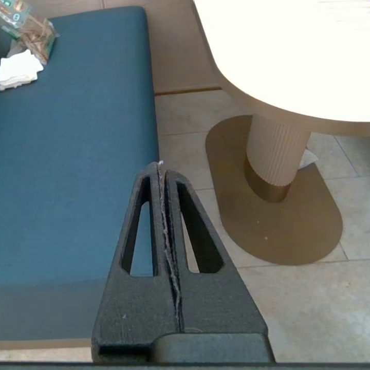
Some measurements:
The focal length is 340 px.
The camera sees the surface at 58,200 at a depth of 67 cm.
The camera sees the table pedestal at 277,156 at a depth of 111 cm.
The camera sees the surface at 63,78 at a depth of 98 cm.
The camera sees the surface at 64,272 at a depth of 56 cm.
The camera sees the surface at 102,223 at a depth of 63 cm.
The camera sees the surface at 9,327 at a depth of 70 cm.
